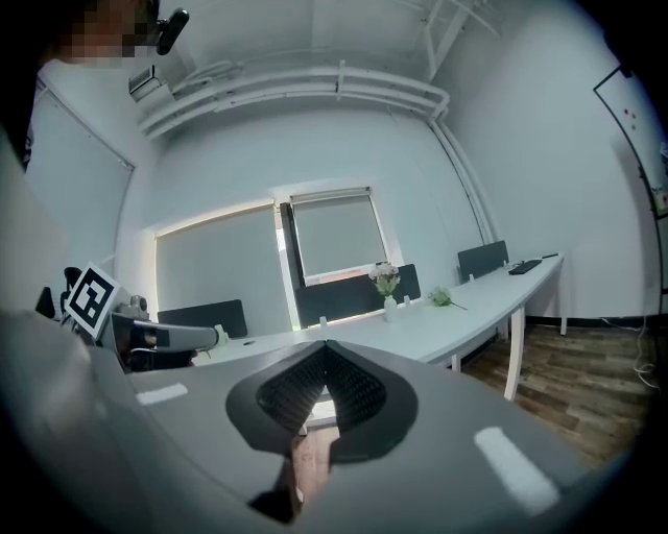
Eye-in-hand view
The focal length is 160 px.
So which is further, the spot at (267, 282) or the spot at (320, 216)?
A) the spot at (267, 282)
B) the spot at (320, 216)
B) the spot at (320, 216)

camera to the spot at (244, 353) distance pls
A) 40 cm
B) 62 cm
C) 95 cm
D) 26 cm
B) 62 cm

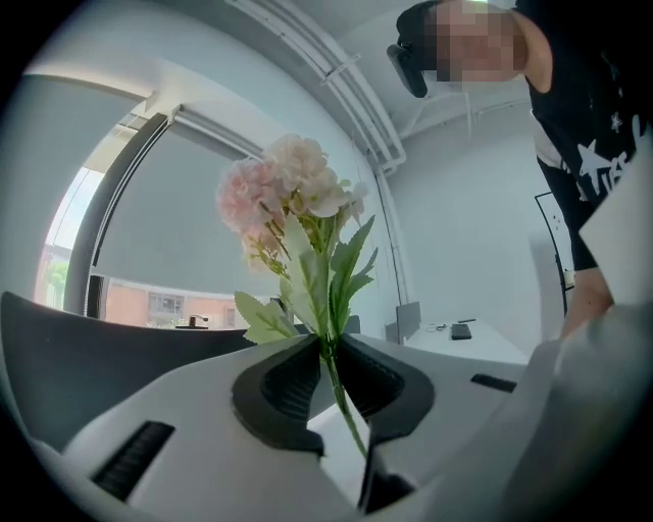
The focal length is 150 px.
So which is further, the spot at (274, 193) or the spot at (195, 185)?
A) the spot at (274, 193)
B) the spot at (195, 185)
B) the spot at (195, 185)

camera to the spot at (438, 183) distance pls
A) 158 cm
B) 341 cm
A) 158 cm

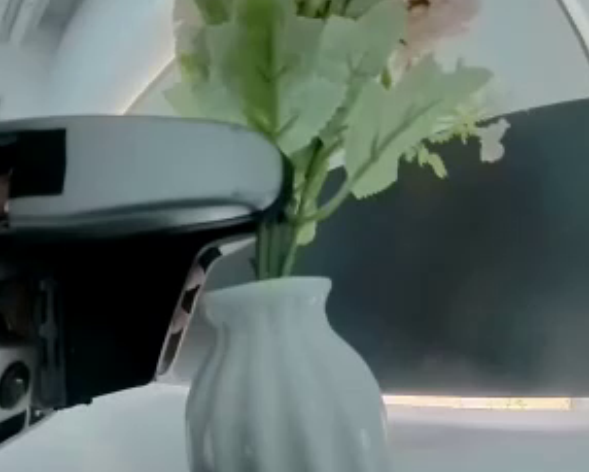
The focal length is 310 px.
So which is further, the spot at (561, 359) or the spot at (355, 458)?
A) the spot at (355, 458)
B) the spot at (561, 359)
B) the spot at (561, 359)

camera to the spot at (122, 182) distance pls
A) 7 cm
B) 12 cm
A) 7 cm

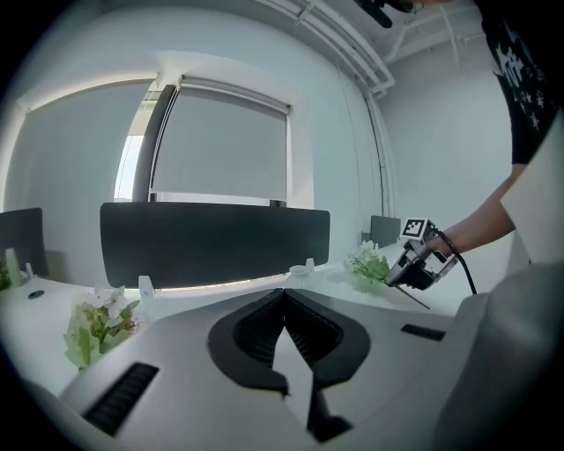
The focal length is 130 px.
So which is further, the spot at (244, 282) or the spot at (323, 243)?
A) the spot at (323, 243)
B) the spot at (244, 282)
A) the spot at (323, 243)

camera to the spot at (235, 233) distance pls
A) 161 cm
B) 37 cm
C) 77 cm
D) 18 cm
B) 37 cm

